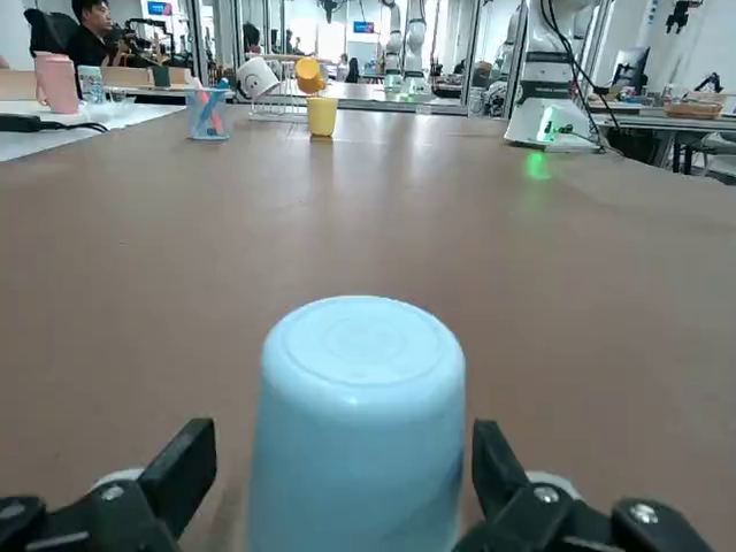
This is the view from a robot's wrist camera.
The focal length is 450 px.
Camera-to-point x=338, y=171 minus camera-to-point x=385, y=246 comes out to 282 mm.
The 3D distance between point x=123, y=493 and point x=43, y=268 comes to 317 mm.
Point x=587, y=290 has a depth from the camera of 358 mm.
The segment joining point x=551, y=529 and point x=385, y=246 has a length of 347 mm.
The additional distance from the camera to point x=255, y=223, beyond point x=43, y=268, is 123 mm.
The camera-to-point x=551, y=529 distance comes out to 84 mm.
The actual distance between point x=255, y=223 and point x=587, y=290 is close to 318 mm.
